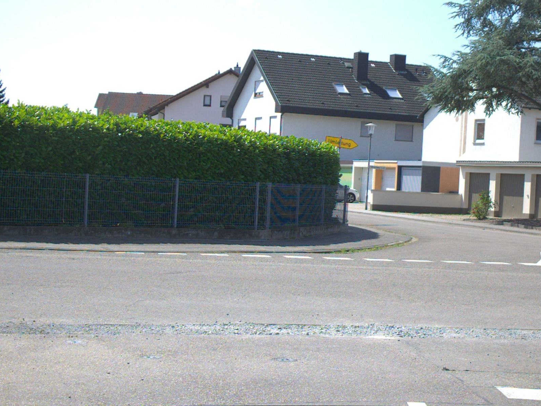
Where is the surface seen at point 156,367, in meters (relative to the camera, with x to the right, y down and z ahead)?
(-0.86, 1.24, 8.79)

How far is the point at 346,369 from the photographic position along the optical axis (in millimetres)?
9059

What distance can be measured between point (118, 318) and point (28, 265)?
4472mm

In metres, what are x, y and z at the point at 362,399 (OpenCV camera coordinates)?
(0.63, 1.33, 7.90)

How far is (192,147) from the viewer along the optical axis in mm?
24839

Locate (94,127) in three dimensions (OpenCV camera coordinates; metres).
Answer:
(-3.56, -1.52, 23.46)

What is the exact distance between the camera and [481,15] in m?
48.3

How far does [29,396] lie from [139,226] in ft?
53.8

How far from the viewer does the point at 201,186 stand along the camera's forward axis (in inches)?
989

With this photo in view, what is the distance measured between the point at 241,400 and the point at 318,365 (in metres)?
1.48

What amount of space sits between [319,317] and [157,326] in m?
1.92

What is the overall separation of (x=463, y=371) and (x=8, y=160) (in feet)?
48.0

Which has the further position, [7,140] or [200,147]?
[200,147]

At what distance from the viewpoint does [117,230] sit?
928 inches

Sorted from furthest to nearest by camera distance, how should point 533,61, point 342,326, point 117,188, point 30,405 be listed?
1. point 533,61
2. point 117,188
3. point 342,326
4. point 30,405

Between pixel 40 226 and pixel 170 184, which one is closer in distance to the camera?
pixel 40 226

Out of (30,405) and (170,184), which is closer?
(30,405)

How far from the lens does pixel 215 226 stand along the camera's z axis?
82.9ft

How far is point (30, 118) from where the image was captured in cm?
2259

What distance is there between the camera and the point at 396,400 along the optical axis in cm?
788

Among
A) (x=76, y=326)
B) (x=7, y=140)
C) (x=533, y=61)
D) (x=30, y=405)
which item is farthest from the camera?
(x=533, y=61)

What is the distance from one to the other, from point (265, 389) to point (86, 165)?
15846 millimetres

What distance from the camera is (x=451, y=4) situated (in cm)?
4864
